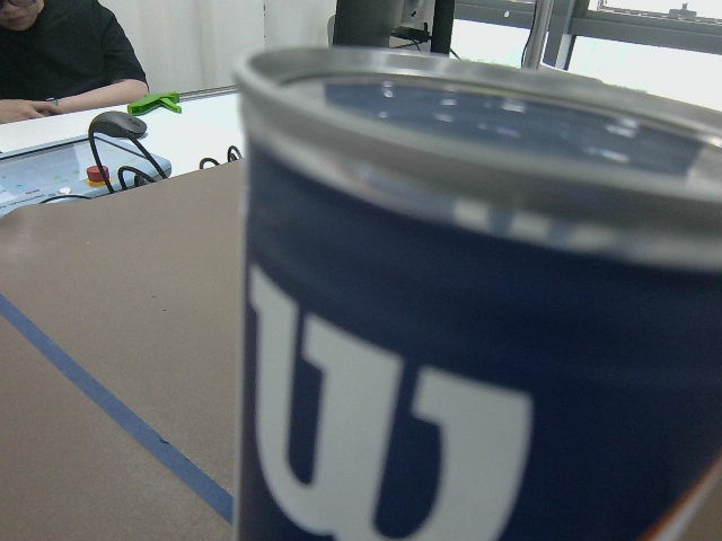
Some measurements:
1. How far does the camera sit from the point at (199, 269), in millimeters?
428
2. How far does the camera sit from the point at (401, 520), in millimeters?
130
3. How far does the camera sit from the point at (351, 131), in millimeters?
177
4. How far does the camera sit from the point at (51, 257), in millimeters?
427
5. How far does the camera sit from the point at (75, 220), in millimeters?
485
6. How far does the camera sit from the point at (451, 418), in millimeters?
129
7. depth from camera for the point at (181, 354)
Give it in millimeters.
338
